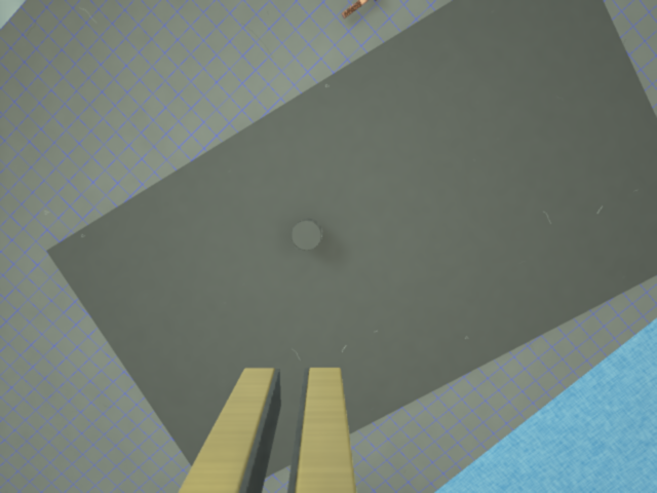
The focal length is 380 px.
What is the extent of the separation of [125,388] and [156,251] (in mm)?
139

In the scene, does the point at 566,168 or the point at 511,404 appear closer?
the point at 566,168

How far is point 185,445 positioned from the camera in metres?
0.36

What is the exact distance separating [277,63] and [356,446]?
0.36m

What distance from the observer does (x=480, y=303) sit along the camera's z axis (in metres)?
0.34

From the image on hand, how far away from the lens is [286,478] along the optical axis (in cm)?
37.0

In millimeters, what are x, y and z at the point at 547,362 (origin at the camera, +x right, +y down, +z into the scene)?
(201, 106, 348)

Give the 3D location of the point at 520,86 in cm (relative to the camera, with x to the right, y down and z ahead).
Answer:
(16.0, -13.3, 31.4)

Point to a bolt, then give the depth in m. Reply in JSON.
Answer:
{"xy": [353, 8], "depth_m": 0.304}

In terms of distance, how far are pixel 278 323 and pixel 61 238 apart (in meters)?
0.21

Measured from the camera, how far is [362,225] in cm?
33.3

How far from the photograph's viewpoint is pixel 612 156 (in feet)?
1.05

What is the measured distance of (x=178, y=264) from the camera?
0.34 metres

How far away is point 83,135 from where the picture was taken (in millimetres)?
330

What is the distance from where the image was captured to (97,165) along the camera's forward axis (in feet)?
1.09

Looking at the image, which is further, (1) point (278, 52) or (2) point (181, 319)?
(2) point (181, 319)

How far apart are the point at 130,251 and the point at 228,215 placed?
9.5 centimetres
